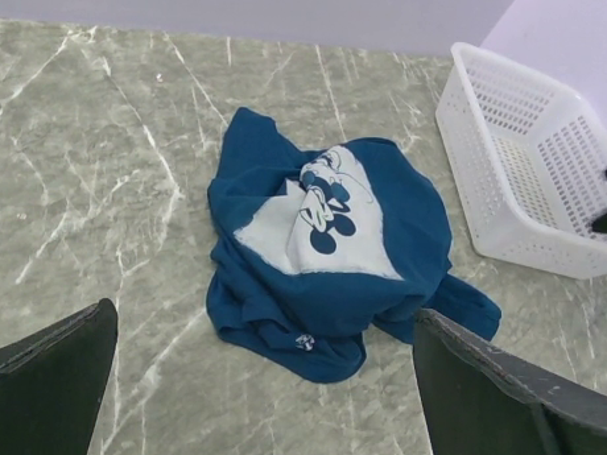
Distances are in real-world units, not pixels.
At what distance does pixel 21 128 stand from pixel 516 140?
75.0cm

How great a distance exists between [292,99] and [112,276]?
0.365 meters

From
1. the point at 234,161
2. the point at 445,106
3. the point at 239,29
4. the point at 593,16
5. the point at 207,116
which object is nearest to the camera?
the point at 234,161

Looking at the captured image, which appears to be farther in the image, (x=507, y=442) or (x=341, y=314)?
(x=341, y=314)

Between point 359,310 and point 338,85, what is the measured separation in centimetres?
42.7

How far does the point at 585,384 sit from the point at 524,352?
0.281 ft

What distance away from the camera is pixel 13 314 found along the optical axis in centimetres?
38.3

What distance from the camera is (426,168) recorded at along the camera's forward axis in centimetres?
72.9

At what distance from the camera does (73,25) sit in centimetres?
60.6

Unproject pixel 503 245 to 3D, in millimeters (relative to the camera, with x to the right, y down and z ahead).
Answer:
(245, 23, 643)

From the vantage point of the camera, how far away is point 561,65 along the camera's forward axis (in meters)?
0.873

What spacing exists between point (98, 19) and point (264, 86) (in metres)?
0.216

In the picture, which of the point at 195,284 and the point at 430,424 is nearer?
the point at 430,424

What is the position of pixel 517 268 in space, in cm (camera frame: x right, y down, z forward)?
(28.0, 5.4, 68.2)

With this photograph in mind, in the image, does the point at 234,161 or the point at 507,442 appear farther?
the point at 234,161

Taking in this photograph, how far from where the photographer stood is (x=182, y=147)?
0.562 m

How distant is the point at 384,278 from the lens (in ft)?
1.465

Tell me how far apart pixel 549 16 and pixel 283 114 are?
0.522m

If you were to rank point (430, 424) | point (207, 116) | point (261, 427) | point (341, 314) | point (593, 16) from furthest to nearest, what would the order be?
point (593, 16), point (207, 116), point (341, 314), point (261, 427), point (430, 424)

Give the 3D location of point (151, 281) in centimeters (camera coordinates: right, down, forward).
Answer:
(-13.5, 4.8, 44.9)

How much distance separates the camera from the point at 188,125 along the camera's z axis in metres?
0.585

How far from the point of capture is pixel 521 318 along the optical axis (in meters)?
0.625

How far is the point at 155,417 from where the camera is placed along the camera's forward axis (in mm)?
381
